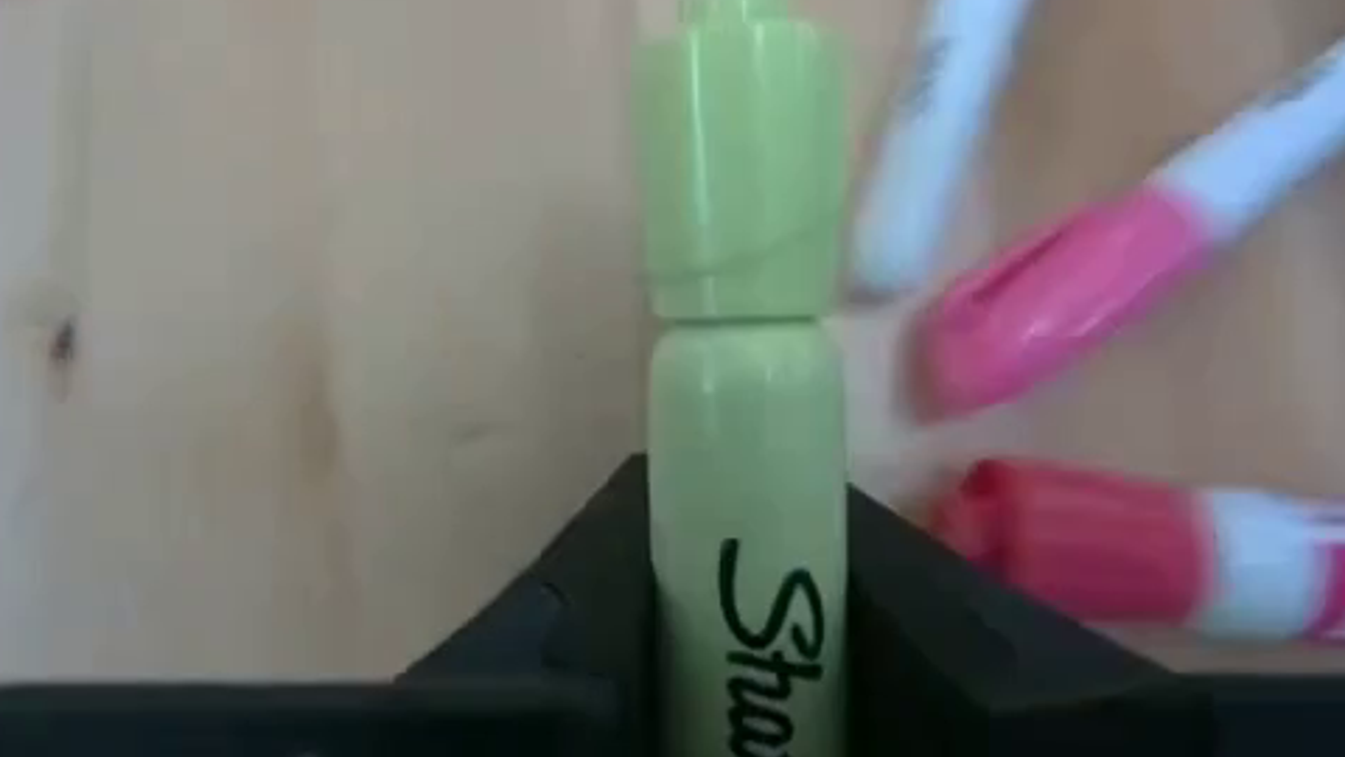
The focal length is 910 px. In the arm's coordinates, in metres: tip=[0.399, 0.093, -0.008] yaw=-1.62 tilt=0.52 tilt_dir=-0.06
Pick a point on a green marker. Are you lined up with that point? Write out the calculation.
Green marker: at (735, 354)
Going straight down, the gripper lands at: (724, 487)
Error right in the image ≈ -0.003 m
Error up in the image ≈ 0.011 m
Image right, in the arm's axes = (cos(yaw), sin(yaw)) = (cos(-1.62), sin(-1.62)) = (-0.049, -0.999)
Image up, in the arm's axes = (-sin(yaw), cos(yaw)) = (0.999, -0.049)
Move = error right × image right + error up × image up = -0.003 × (-0.049, -0.999) + 0.011 × (0.999, -0.049) = (0.011, 0.002) m
New position = tip + move = (0.399, 0.093) + (0.011, 0.002) = (0.410, 0.095) m
Length of the move = √(0.011² + 0.002²) = 0.011 m
Lined up (within 0.02 m)? 0.011 < 0.02, so yes
